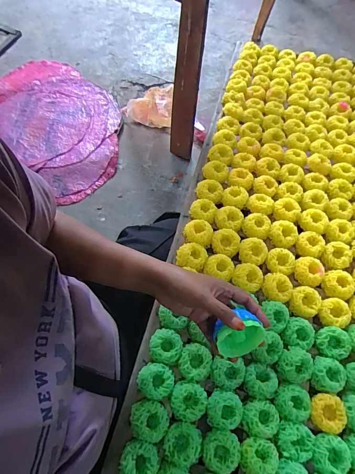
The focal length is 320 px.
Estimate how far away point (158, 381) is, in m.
0.45
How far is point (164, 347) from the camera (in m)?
0.48
